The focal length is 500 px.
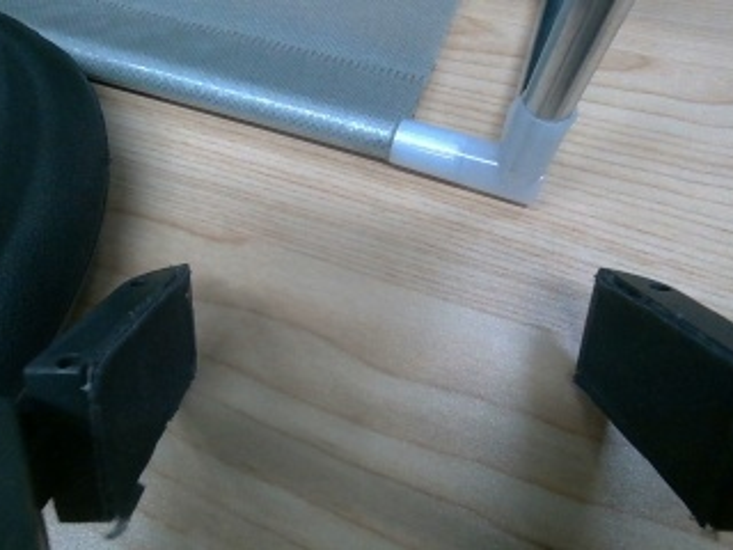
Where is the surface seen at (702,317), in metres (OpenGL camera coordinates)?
(0.047, -0.006, -0.073)

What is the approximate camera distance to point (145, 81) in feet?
0.427

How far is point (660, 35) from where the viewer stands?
15.8 cm

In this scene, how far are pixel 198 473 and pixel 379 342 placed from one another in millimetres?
44

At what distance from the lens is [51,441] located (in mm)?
59

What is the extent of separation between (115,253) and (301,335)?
0.049 m

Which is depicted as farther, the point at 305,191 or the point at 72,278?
the point at 305,191

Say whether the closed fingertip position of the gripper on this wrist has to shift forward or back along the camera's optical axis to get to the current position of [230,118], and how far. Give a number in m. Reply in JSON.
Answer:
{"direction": "forward", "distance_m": 0.022}

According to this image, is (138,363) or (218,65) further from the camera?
(218,65)

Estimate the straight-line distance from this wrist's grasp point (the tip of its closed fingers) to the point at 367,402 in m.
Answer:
0.021

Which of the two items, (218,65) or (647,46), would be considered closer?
(218,65)

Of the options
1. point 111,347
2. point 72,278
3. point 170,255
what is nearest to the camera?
point 111,347

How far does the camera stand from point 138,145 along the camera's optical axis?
0.424ft

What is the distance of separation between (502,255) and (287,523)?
74mm

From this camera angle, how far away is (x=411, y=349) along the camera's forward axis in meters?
0.107

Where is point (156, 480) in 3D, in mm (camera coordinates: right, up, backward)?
(-40, -39, -92)

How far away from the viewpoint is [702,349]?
0.067 m

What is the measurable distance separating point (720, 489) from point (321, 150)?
10.6 centimetres

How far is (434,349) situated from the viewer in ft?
0.351

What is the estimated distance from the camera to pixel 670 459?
0.240 ft

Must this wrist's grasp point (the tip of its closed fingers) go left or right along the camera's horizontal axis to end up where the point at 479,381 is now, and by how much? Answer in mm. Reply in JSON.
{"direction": "right", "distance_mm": 21}

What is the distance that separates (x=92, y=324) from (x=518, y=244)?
0.303ft

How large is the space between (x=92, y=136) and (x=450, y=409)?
95 mm

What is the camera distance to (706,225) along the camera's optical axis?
0.126 metres

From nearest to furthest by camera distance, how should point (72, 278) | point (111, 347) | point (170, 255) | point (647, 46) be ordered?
point (111, 347) → point (72, 278) → point (170, 255) → point (647, 46)

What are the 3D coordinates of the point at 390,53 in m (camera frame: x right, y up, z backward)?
(0.007, 0.063, -0.142)

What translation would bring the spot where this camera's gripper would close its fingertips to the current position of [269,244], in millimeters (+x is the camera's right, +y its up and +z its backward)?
(-25, 16, -4)
